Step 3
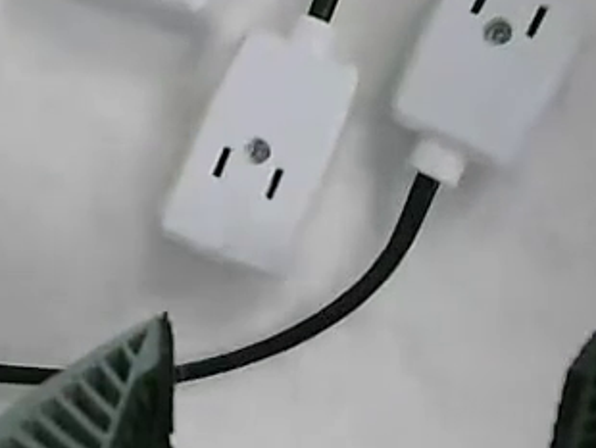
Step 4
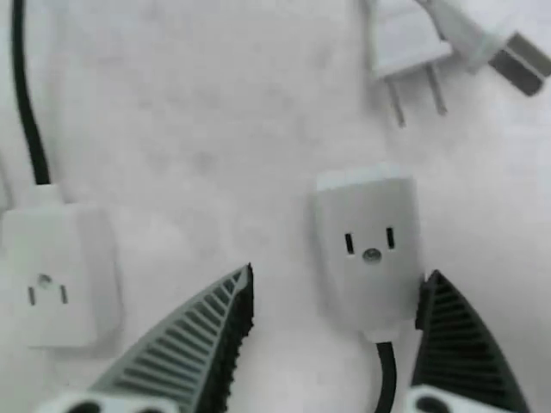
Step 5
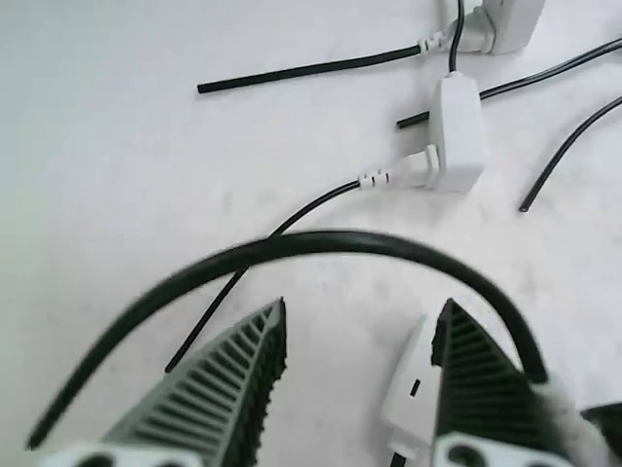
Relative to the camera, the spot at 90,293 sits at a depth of 20.2 cm.
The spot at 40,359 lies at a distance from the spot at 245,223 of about 10.9 cm.
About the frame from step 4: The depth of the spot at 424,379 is 8.4 cm.
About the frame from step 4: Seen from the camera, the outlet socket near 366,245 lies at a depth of 11.7 cm.
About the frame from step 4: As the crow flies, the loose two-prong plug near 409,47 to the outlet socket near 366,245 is 5.7 cm.
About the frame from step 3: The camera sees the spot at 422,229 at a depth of 18.0 cm.
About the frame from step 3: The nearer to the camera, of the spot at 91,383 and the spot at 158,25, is the spot at 91,383.
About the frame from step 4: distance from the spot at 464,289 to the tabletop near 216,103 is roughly 10.0 cm
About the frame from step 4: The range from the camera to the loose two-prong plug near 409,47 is 10.9 cm.
